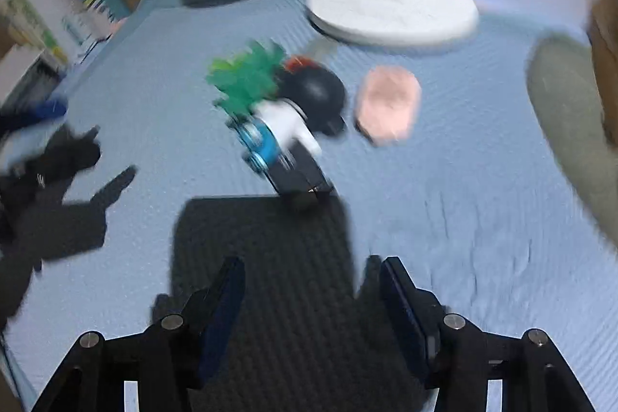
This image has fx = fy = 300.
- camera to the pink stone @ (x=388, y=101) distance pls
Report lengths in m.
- about 0.164 m
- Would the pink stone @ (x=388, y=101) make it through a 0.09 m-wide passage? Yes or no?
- yes
